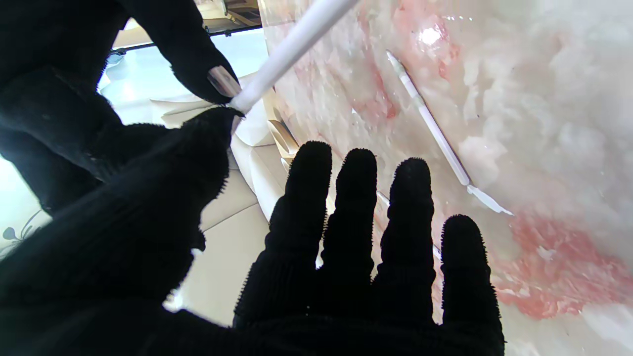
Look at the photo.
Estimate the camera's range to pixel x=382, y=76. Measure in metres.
0.310 m.
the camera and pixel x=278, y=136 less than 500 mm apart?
No.
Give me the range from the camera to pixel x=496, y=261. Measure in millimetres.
242 mm.
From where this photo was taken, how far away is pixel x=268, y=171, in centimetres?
76.8 cm.
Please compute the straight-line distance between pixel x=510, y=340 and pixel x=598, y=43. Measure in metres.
0.262 m.
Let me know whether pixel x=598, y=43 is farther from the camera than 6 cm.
Yes.
